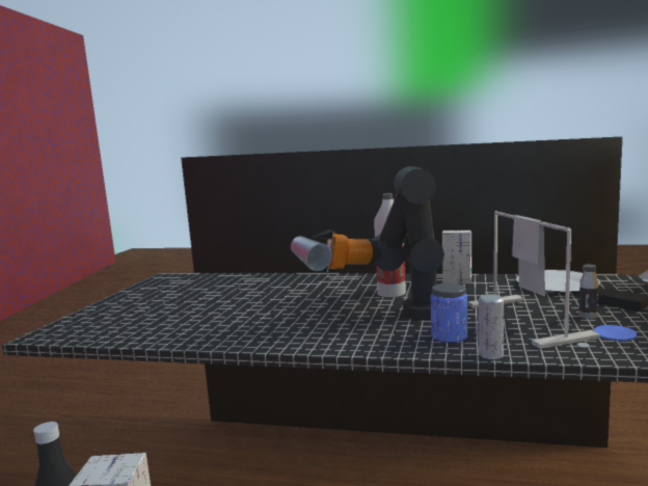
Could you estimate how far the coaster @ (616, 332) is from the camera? 1.2 metres
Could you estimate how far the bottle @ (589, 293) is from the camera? 1.3 metres
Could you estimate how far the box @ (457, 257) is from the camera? 1.7 metres
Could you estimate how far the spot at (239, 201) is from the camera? 2.3 metres
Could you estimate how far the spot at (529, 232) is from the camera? 1.3 metres
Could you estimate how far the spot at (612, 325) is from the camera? 1.3 metres
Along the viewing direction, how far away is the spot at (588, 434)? 2.1 metres
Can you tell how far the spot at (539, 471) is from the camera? 2.0 metres
